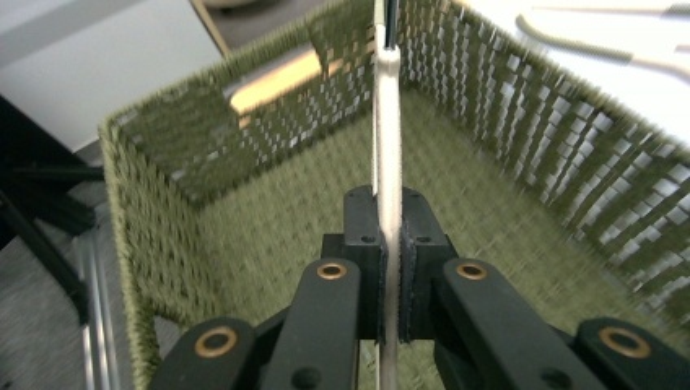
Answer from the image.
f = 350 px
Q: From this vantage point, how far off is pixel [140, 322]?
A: 16.3 cm
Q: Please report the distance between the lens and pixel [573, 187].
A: 22.6 cm
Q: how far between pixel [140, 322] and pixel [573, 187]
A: 25.8 cm
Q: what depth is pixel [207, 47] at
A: 130.0 cm
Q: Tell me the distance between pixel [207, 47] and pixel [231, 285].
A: 125.5 cm
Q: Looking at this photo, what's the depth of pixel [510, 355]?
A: 5.0 cm
